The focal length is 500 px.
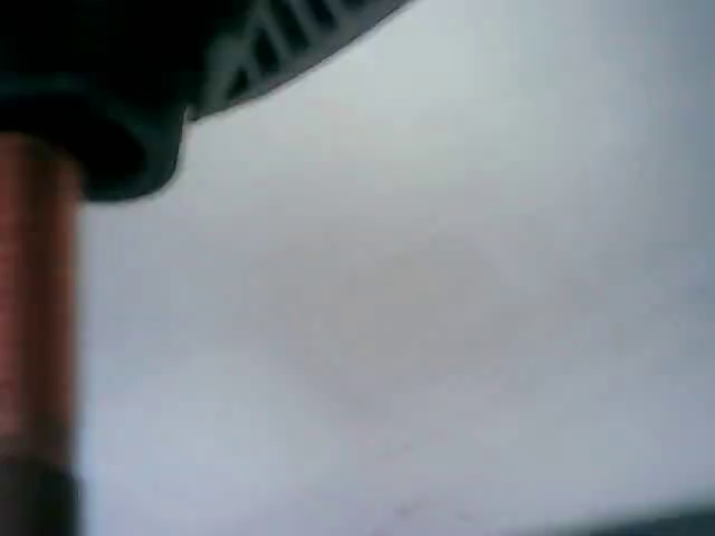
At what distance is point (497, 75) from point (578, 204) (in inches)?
1.79

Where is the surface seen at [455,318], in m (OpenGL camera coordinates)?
(0.028, -0.016, -0.164)

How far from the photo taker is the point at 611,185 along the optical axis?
0.455 feet

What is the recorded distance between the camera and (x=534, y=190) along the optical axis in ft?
0.454

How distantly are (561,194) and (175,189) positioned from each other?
104 millimetres

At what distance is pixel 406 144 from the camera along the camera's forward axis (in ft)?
0.423

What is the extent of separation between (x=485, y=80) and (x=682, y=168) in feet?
0.203

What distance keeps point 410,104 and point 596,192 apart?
0.192 ft

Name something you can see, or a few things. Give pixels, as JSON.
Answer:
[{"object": "white sheet", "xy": [446, 279]}]

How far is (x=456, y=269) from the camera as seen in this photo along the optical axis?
0.152 m

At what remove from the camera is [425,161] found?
0.132 metres

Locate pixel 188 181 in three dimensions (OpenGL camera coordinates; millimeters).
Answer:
(-48, 23, -132)

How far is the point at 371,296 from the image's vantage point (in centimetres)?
15.7

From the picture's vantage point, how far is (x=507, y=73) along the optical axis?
11.9 centimetres

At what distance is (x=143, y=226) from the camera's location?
0.139 metres
